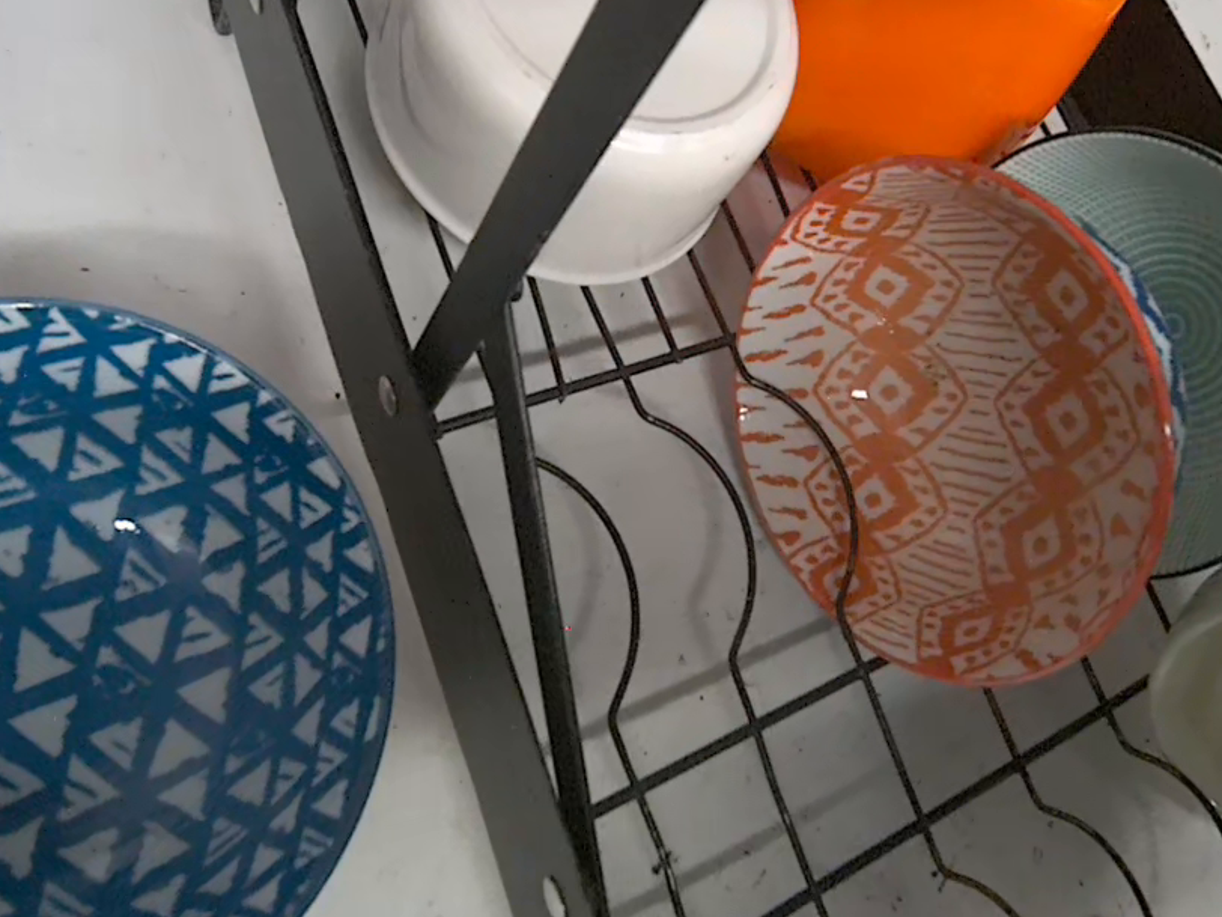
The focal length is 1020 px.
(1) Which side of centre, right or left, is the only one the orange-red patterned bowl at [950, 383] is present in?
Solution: right
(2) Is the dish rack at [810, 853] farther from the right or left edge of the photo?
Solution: left
